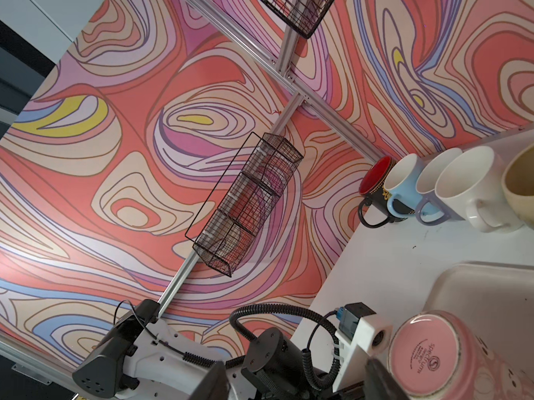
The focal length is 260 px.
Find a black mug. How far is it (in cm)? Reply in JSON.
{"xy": [373, 192], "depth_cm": 58.0}
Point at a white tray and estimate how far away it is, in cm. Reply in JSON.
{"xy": [533, 311], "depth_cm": 27.7}
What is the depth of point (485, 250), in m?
0.373
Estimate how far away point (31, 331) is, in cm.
70.0
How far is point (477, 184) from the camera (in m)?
0.313
